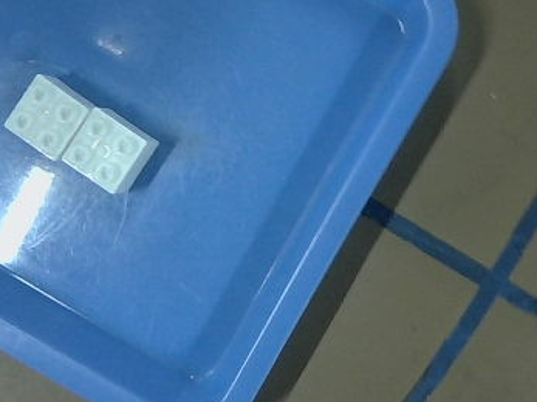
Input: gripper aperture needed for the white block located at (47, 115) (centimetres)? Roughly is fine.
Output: 3 cm
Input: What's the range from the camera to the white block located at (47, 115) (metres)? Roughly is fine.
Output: 0.36 m
